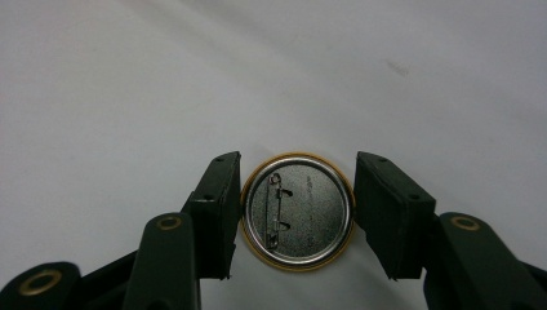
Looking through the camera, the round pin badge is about 9.0 centimetres away.
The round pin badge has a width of 3.5 centimetres.
